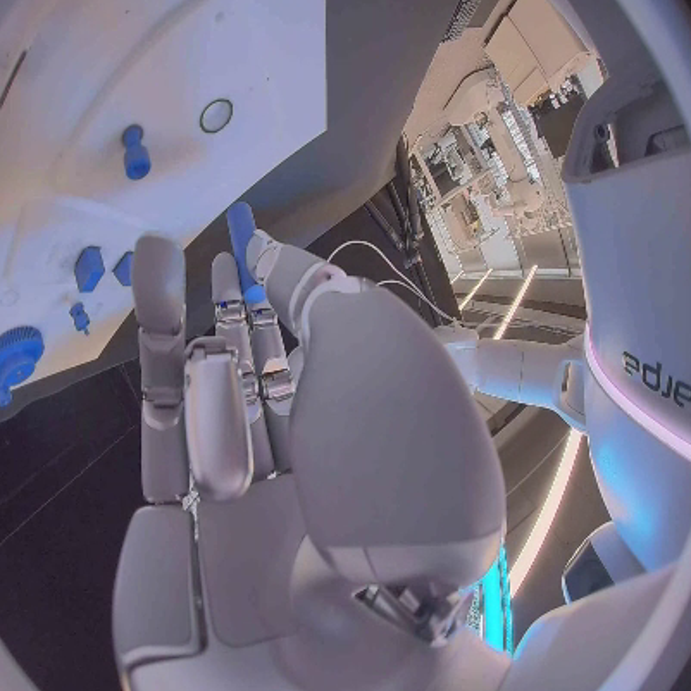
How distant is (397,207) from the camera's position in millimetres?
660

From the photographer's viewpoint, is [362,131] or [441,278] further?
[441,278]

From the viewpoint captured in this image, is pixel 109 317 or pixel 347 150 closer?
pixel 109 317

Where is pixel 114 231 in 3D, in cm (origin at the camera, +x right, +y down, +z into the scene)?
(-15.6, -6.2, 10.0)

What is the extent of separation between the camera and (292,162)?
0.212m

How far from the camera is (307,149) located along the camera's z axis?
0.206 m

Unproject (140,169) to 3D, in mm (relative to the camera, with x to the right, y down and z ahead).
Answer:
(-95, -67, 69)

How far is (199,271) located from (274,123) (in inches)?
8.29

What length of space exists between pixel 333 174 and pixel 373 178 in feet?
0.590

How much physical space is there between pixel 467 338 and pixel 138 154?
1.513ft

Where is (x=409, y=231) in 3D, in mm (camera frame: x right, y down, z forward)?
(188, -258, 628)

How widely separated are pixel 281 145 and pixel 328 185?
17.2 cm

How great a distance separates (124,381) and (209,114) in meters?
0.926

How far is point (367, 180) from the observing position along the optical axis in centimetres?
43.5

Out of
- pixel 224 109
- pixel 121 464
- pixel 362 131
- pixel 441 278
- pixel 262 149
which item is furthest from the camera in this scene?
pixel 441 278

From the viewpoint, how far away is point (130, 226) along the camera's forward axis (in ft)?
0.360

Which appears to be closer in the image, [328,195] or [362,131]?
[362,131]

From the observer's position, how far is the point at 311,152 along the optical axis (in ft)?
0.708

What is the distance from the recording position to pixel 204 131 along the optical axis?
0.100m

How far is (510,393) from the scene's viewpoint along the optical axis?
0.347 m

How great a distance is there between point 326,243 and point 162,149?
54.7cm

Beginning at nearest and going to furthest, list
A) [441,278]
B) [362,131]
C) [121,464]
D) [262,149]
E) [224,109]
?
[224,109] < [262,149] < [362,131] < [121,464] < [441,278]

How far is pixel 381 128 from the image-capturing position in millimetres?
264
